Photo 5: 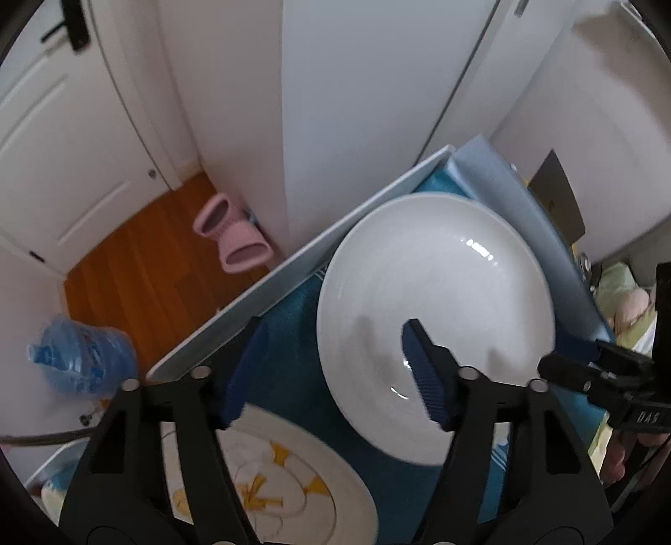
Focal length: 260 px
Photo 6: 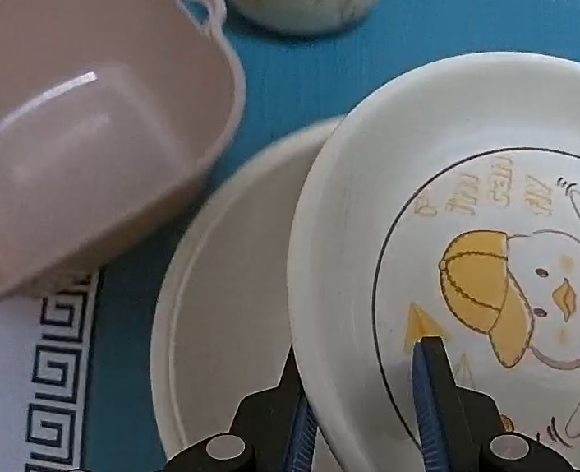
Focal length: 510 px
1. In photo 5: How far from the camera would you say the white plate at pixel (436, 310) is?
156 mm
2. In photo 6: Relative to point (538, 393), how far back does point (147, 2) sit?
84 mm
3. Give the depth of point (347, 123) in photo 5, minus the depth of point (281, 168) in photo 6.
56 mm
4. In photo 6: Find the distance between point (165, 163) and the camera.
213 mm
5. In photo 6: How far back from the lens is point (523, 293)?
131 mm
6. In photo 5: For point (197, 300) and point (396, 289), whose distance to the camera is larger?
point (197, 300)
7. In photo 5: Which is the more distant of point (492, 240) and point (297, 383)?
point (492, 240)
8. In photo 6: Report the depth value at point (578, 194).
143 mm
